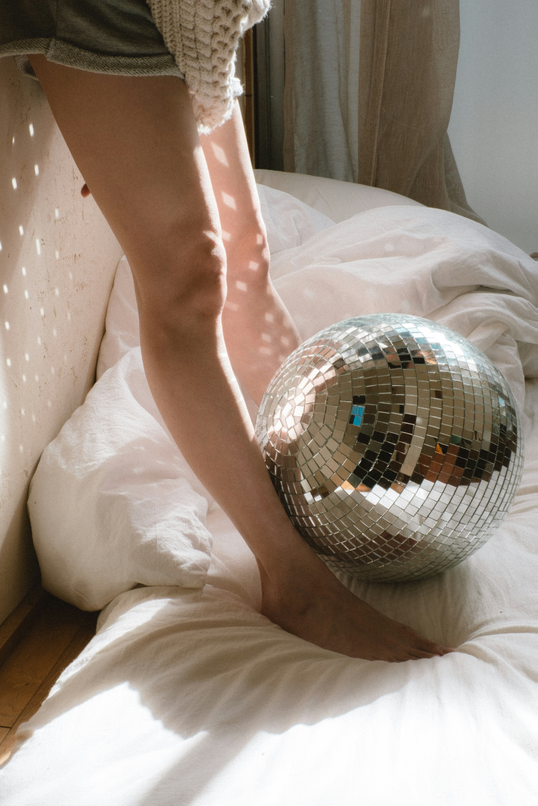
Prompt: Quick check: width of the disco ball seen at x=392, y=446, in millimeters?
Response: Roughly 300 mm.

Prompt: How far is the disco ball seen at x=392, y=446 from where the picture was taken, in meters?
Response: Roughly 0.940 m.

